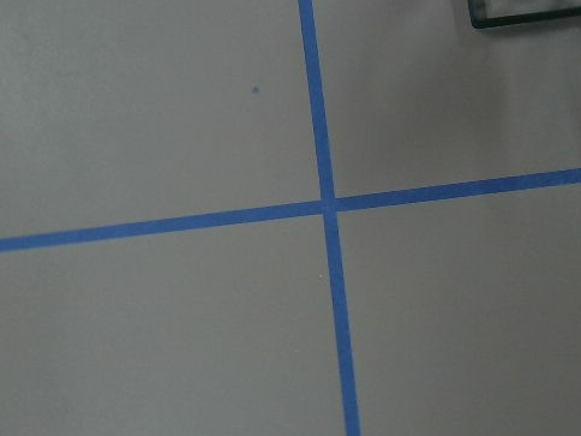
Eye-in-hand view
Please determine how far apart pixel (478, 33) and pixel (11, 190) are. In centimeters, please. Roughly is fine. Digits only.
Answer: 37
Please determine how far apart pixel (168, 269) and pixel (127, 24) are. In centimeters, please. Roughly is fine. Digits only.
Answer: 19
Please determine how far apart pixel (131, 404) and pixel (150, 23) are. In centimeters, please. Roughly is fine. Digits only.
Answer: 29
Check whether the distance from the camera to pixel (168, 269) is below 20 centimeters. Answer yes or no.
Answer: no
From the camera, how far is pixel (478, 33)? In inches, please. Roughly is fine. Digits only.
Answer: 15
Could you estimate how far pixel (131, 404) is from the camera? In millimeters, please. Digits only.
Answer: 411
